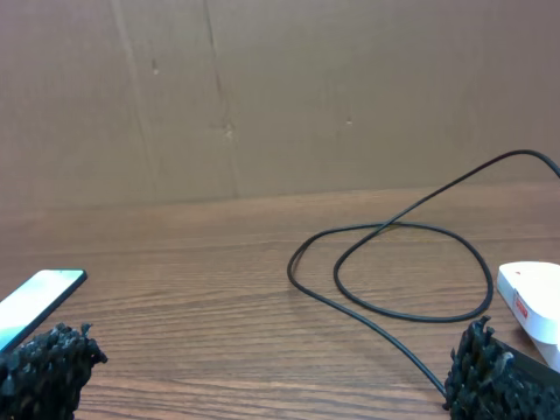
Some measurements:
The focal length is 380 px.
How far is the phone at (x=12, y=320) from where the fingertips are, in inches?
17.1
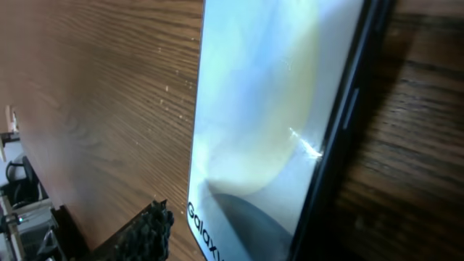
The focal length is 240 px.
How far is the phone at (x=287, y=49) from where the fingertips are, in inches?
2.6
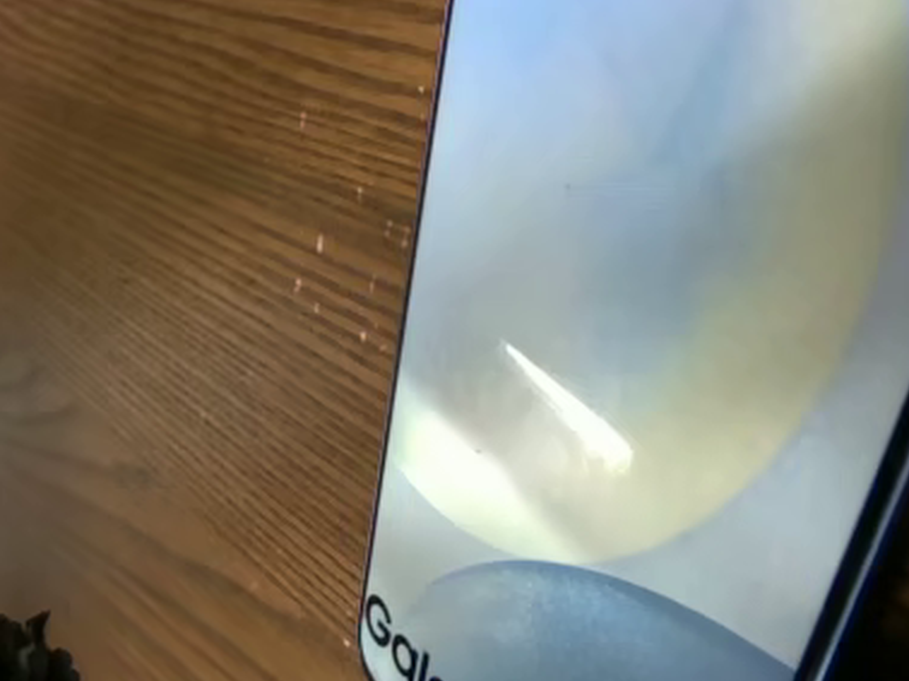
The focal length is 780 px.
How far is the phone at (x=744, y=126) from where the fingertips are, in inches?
2.8
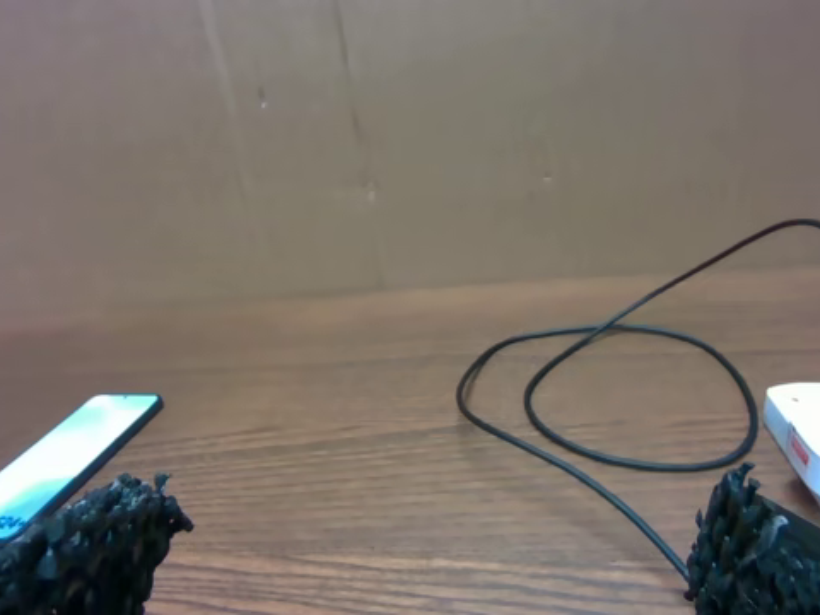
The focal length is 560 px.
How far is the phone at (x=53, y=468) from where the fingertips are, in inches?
17.1
